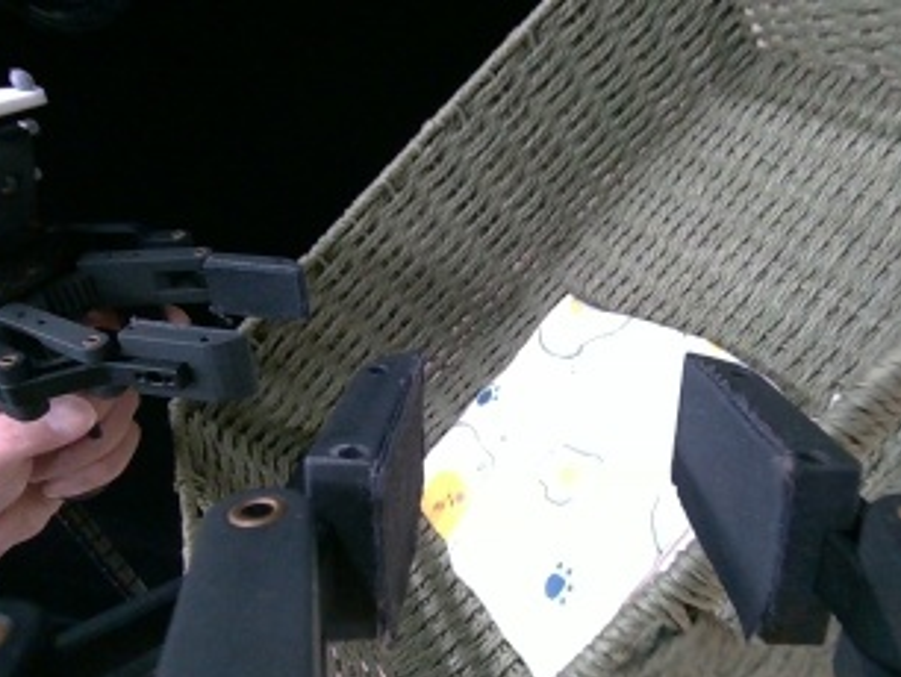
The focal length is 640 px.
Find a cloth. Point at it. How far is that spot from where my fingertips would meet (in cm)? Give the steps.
Where the fingertips would meet: at (538, 390), depth ≈ 11.2 cm
Cloth: at (572, 454), depth ≈ 29.3 cm
Forward = object depth - fingertip depth = 29.3 - 11.2 = 18.1 cm
Right of the fingertips ≈ 3.0 cm
Down from the fingertips ≈ 4.0 cm
Distance = √(forward² + right² + down²) = √(18.1² + 3.0² + 4.0²) = 18.8 cm
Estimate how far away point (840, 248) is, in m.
0.281
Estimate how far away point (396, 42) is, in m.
0.893
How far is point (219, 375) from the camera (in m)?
0.210
